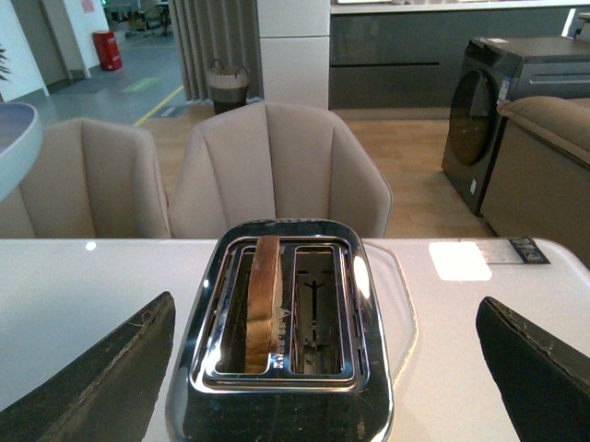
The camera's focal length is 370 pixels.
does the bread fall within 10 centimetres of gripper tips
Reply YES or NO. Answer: NO
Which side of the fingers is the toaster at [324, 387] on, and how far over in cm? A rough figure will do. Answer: right: 1 centimetre
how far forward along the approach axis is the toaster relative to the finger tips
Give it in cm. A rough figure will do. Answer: about 8 centimetres
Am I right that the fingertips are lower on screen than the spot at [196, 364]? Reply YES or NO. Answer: NO
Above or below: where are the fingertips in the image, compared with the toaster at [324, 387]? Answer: above
